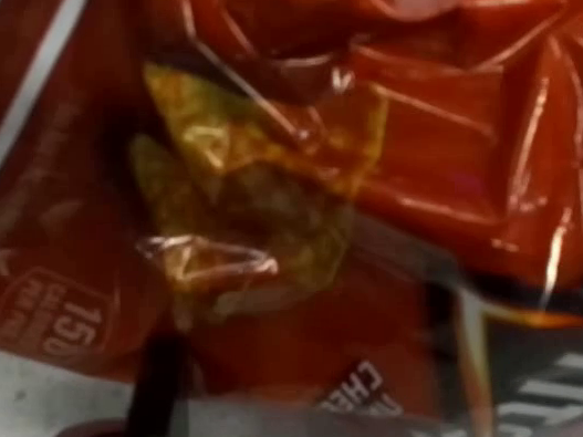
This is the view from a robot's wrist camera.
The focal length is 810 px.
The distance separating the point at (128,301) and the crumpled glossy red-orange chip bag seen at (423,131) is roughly 2.2 inches.
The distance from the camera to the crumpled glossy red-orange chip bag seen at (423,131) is 4.2 inches.
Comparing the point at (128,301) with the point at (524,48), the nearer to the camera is the point at (524,48).
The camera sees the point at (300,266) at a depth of 4.6 inches.
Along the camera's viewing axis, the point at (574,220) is 4.3 inches out.
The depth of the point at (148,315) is 5.2 inches.
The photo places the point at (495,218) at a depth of 4.2 inches.
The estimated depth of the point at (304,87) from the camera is 4.3 inches.
